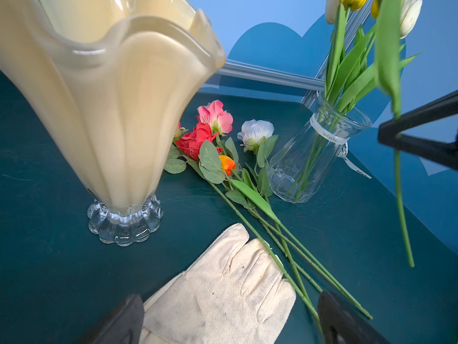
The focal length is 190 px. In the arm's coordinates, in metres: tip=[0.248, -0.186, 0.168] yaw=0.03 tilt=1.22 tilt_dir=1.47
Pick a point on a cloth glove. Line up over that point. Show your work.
Cloth glove: at (228, 301)
Where the gripper would land: (184, 333)
Error right in the picture ~ 0.049 m
Error up in the picture ~ 0.032 m
Picture right, in the arm's axes = (cos(yaw), sin(yaw)) = (cos(0.03), sin(0.03)) = (1.000, 0.030)
Picture up, in the arm's axes = (-sin(yaw), cos(yaw)) = (-0.030, 1.000)
Move = error right * picture right + error up * picture up = 0.049 * (1.000, 0.030) + 0.032 * (-0.030, 1.000) = (0.048, 0.033) m
Goal = tip + move = (0.248, -0.186) + (0.048, 0.033) = (0.296, -0.153) m
Length of the move = sqrt(0.048**2 + 0.033**2) = 0.058 m
Lined up before moving (within 0.02 m)? 0.058 >= 0.02, so no
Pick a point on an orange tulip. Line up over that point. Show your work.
Orange tulip: at (228, 164)
Where the gripper would land: (184, 333)
Error right in the picture ~ 0.038 m
Error up in the picture ~ 0.230 m
Picture right, in the arm's axes = (cos(yaw), sin(yaw)) = (cos(0.03), sin(0.03)) = (1.000, 0.030)
Picture up, in the arm's axes = (-sin(yaw), cos(yaw)) = (-0.030, 1.000)
Move = error right * picture right + error up * picture up = 0.038 * (1.000, 0.030) + 0.230 * (-0.030, 1.000) = (0.031, 0.231) m
Goal = tip + move = (0.248, -0.186) + (0.031, 0.231) = (0.279, 0.045) m
Length of the move = sqrt(0.031**2 + 0.231**2) = 0.233 m
Lined up before moving (within 0.02 m)? 0.233 >= 0.02, so no
